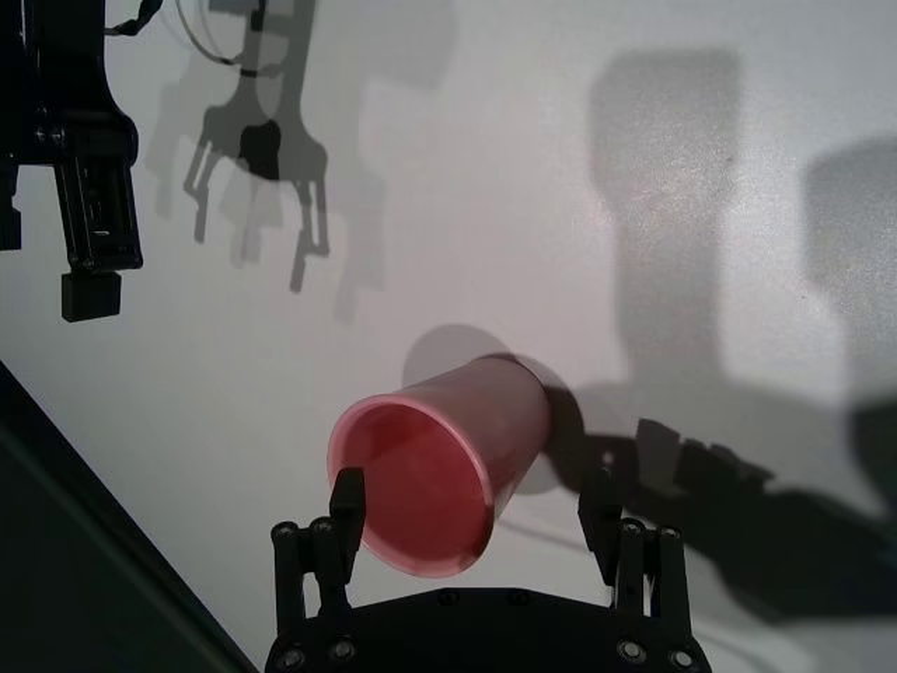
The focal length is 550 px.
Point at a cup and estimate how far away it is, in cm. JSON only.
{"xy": [436, 457], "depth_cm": 24.0}
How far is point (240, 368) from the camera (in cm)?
34.6
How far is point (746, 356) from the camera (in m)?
0.200
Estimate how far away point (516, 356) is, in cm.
24.7
